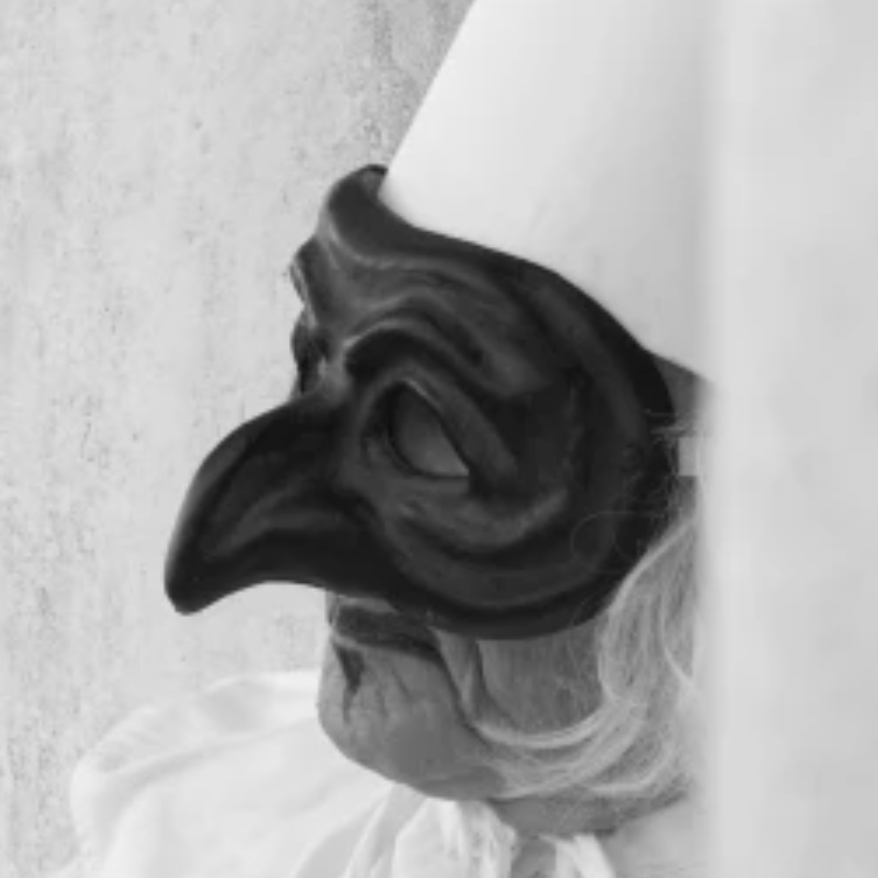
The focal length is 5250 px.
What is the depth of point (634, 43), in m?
1.820
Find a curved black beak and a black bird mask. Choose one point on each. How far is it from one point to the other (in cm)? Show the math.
Curved black beak: pixel (264, 512), depth ≈ 194.1 cm
Black bird mask: pixel (439, 442), depth ≈ 193.9 cm
Offset across the image ≈ 7.0 cm
Depth offset = 194.1 - 193.9 = 0.2 cm
Distance = √(offset across the image² + depth offset²) = √(7.0² + 0.2²) = 7.0 cm
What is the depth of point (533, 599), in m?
1.942
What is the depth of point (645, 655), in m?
1.983
